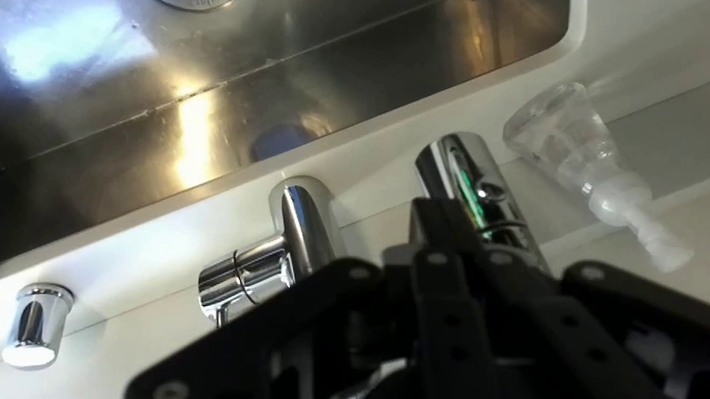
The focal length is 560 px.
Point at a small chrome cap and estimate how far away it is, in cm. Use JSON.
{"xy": [39, 325], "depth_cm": 46.9}
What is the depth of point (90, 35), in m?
0.53
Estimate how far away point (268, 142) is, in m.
0.57
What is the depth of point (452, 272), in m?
0.12
